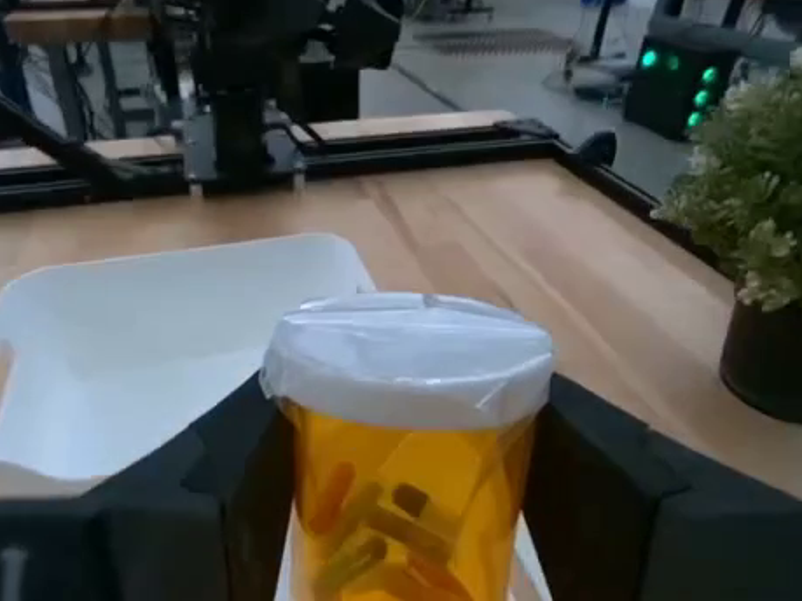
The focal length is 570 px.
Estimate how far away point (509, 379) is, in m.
0.079
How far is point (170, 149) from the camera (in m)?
0.681
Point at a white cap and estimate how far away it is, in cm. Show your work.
Pixel: (388, 359)
Edge pixels: (266, 351), (550, 370)
Apparent size = √((550 - 266)² + (370 - 351)²) = 285 px
True size ≈ 4.3 cm
Depth = focal length · true size / apparent size = 570 · 4.3 / 285 = 8.6 cm
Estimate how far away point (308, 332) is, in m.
0.089
